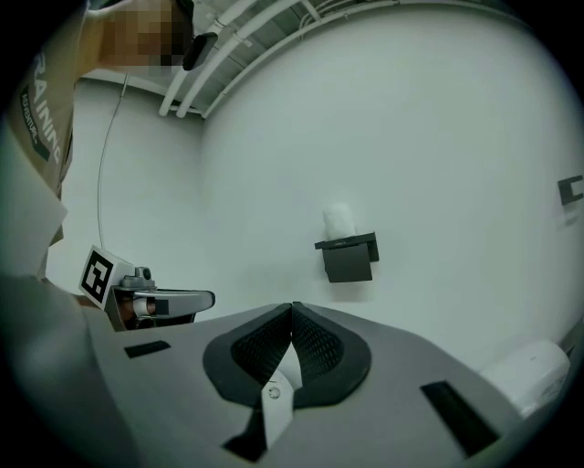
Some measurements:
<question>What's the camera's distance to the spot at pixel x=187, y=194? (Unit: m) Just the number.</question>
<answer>0.951</answer>
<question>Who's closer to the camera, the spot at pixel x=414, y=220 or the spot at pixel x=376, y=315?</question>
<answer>spot at pixel x=414, y=220</answer>
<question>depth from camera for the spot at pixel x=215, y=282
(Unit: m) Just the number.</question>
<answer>0.938</answer>
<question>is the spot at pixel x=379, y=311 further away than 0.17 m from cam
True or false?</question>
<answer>true</answer>
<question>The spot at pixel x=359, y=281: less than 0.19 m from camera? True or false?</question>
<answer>false</answer>
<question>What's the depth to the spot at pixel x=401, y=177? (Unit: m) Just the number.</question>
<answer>0.350</answer>
